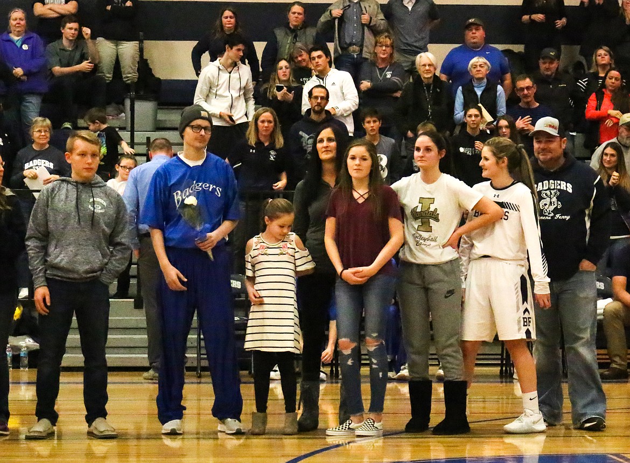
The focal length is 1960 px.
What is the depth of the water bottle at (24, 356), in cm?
1857.8
